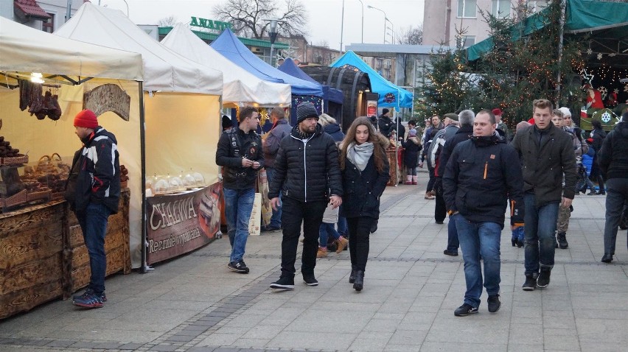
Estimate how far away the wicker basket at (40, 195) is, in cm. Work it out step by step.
Edges: (26, 197), (51, 194)
True size: about 23.2 cm
Size in the image = sqrt((51 - 26)^2 + (197 - 194)^2) = 25 px
Focal length: about 800 px
Depth = focal length * true size / size in the image = 800 * 23.2 / 25 = 742.4 cm
